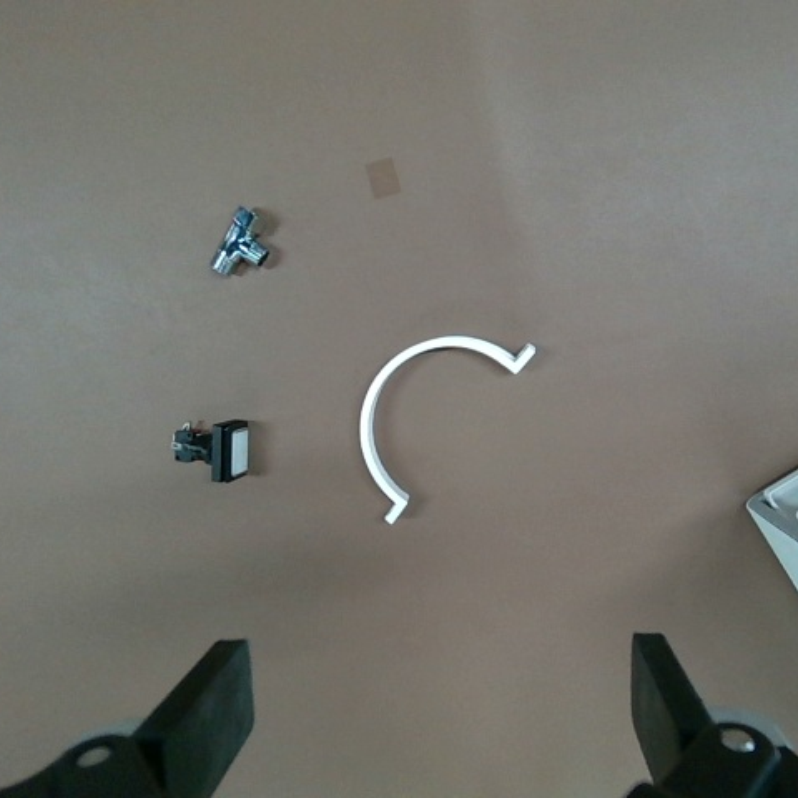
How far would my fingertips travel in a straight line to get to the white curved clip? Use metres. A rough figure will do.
0.41
